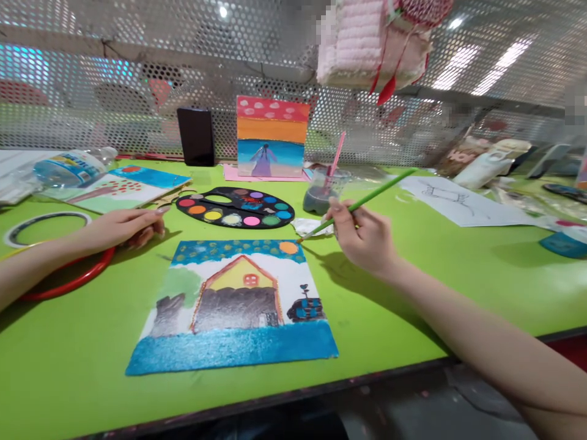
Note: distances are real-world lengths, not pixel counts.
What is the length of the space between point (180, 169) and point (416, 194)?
62.1 cm

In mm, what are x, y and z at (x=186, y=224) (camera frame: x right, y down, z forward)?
(-176, 9, 297)

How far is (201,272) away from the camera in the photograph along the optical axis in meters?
0.227

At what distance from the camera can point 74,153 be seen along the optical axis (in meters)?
0.311

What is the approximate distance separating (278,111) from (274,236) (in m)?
0.404

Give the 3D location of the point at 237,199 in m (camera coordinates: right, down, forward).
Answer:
(-0.114, -0.055, 0.380)

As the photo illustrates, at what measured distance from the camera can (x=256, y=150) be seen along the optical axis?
466mm

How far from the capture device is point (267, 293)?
22.4cm

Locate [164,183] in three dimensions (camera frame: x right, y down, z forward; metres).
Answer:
(-0.264, -0.100, 0.365)

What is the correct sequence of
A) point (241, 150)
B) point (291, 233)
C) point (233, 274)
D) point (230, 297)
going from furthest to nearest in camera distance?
point (241, 150) → point (291, 233) → point (233, 274) → point (230, 297)

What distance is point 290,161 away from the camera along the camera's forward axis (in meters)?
0.503

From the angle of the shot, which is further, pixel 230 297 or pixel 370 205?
pixel 370 205

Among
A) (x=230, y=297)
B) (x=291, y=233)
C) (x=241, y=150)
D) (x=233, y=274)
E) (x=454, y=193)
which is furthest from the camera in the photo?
(x=454, y=193)

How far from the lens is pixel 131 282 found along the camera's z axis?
0.199 m

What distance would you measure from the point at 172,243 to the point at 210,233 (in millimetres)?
56

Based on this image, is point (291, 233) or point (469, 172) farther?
point (469, 172)

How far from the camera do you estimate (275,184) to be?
471mm

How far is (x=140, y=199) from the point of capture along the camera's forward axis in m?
0.315

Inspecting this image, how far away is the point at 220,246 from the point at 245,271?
63 mm

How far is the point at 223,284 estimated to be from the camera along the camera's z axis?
220mm

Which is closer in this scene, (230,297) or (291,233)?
(230,297)

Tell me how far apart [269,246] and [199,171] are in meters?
0.351

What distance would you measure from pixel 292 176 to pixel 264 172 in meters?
0.077
